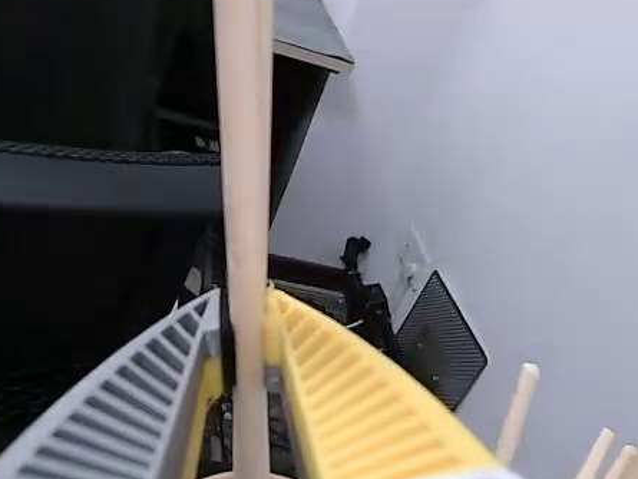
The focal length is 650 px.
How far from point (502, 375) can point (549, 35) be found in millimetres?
596

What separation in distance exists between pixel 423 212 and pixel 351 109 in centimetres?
31.8

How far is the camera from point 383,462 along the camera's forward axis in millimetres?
87

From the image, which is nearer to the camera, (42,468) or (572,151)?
(42,468)

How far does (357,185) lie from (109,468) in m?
1.577

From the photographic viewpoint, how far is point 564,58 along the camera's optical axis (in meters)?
1.113

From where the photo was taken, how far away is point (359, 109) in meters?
1.563

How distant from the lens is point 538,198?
1.110 metres

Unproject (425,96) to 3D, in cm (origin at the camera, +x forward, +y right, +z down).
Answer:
(152.4, 24.8, -33.4)

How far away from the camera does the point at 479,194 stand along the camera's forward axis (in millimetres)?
1272

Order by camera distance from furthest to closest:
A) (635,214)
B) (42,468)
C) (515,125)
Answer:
(515,125) > (635,214) > (42,468)

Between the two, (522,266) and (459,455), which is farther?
(522,266)

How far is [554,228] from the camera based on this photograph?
106.3 cm

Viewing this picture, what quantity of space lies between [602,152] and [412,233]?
1.790ft

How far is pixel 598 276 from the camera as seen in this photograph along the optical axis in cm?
96.1

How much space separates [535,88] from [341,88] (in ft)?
1.675

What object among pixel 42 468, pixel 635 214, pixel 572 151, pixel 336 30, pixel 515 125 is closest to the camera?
pixel 42 468

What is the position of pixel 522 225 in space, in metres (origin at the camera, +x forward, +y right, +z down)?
(1.139, 0.348, -0.024)

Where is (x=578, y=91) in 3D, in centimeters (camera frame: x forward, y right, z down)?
(106.8, 41.8, -24.0)

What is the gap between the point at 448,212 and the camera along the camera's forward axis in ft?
4.479

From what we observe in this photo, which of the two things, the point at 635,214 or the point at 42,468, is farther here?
the point at 635,214

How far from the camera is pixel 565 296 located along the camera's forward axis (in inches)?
39.98

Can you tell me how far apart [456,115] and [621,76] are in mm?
432
